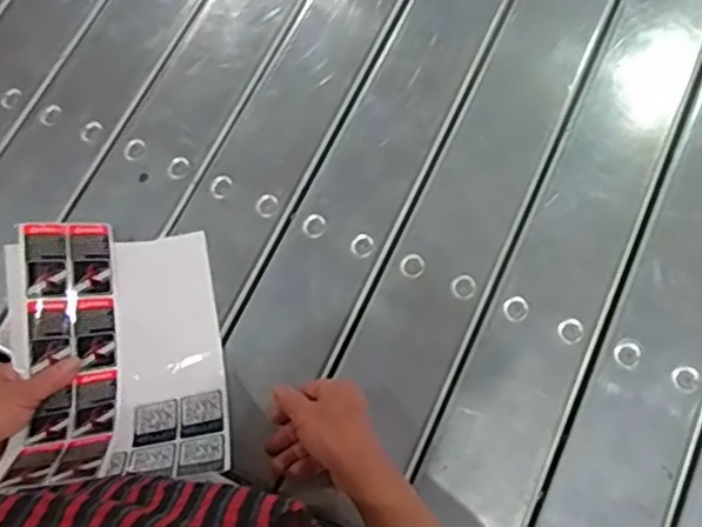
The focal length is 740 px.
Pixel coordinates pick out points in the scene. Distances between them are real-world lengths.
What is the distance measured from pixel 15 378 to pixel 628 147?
590 millimetres

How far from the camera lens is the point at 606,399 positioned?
627 millimetres

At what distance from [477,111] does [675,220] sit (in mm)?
212

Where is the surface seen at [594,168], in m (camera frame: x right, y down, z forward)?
(0.230, -0.090, 0.697)

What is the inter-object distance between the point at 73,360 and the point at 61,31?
0.38 meters

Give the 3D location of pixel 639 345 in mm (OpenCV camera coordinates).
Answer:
(250, 71, 638)

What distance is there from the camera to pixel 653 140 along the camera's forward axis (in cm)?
70.4

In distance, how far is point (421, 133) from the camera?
2.383ft

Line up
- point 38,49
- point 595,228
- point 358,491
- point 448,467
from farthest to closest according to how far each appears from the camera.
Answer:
point 38,49 → point 595,228 → point 448,467 → point 358,491

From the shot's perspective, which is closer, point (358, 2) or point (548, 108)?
point (548, 108)

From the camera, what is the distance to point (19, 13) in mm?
816

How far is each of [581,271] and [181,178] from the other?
1.274 feet

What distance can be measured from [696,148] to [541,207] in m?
0.16

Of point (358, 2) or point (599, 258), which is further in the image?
point (358, 2)

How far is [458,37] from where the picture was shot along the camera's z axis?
30.04 inches

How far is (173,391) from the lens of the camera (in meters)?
0.62

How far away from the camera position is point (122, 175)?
72.6 cm

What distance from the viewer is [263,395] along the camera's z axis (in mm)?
633

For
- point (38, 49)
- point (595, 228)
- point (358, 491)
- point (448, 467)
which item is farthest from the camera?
point (38, 49)

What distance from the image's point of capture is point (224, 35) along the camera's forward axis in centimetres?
78.7

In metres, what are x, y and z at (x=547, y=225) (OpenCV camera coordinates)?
(0.181, -0.035, 0.680)

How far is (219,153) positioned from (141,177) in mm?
79

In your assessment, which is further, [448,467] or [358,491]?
[448,467]
